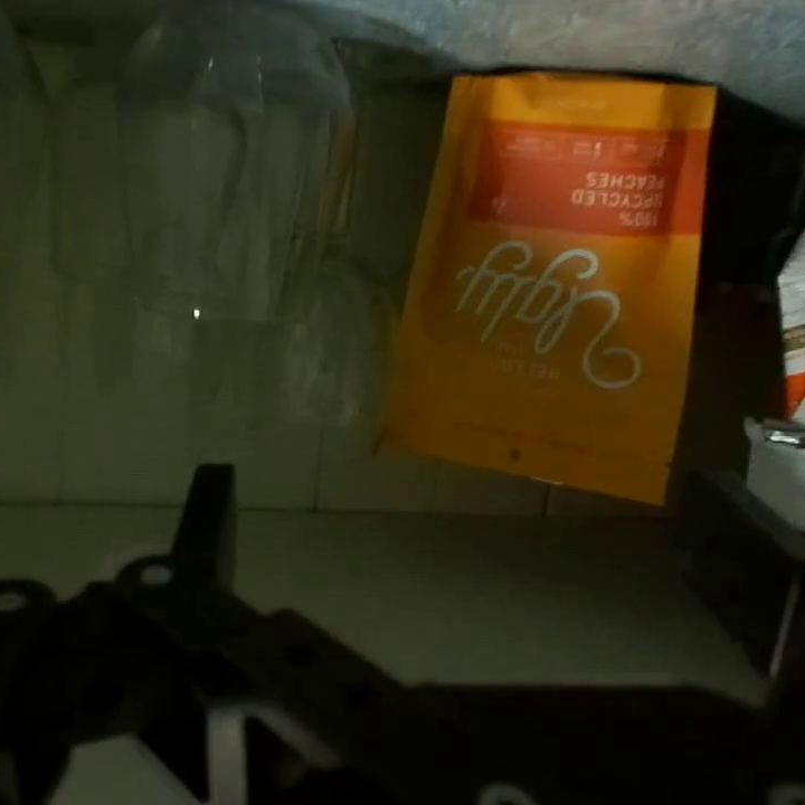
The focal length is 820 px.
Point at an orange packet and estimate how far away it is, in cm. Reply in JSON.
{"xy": [547, 320], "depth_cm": 37.4}
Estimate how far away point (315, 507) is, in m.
0.529
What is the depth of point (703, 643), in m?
0.440
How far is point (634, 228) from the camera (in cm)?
34.6
